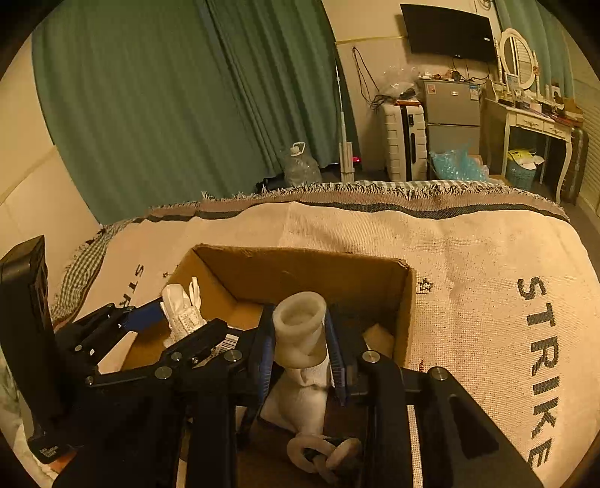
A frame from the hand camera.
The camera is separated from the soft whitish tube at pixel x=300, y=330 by 10.8 centimetres.
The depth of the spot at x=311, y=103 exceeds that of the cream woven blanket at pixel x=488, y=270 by 142.4 centimetres.
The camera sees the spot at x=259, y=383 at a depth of 6.7 centimetres.
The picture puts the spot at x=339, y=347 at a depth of 8.5 centimetres.
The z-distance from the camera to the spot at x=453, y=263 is 24.0 centimetres.
